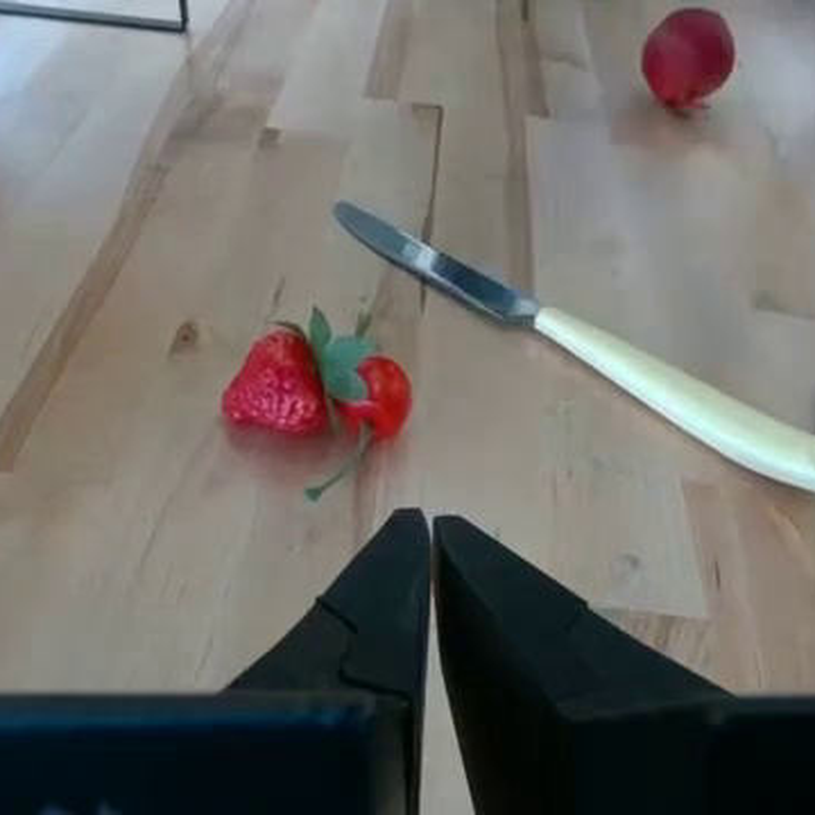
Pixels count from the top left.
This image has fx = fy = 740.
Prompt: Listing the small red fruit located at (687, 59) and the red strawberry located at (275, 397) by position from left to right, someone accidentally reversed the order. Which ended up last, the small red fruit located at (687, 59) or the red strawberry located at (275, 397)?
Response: The red strawberry

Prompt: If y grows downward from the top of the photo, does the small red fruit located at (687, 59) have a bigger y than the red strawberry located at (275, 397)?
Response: No

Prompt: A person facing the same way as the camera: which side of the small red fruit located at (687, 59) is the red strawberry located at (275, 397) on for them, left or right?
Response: Left

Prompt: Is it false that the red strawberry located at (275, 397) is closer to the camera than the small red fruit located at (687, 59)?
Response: No

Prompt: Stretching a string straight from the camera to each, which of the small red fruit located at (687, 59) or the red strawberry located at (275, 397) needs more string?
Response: The small red fruit

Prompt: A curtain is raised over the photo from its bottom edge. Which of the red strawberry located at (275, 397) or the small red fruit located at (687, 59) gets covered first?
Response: The red strawberry

